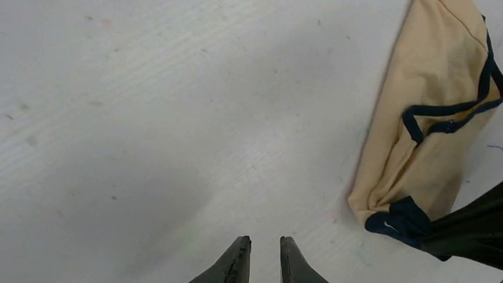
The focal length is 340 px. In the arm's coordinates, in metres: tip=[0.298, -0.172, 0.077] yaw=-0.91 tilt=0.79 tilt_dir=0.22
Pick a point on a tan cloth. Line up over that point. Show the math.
Tan cloth: at (441, 54)
Where the gripper would land: (226, 209)
Error right in the image ≈ 0.161 m
Error up in the image ≈ 0.106 m
Image right, in the arm's axes = (cos(yaw), sin(yaw)) = (cos(-0.91), sin(-0.91)) = (0.614, -0.790)
Image up, in the arm's axes = (-sin(yaw), cos(yaw)) = (0.790, 0.614)
Move = error right · image right + error up · image up = 0.161 · (0.614, -0.790) + 0.106 · (0.790, 0.614) = (0.183, -0.062) m
New position = tip + move = (0.298, -0.172) + (0.183, -0.062) = (0.481, -0.234) m
Length of the move = √(0.183² + (-0.062)²) = 0.193 m
Already lined up (within 0.02 m)? 0.193 ≥ 0.02, so no
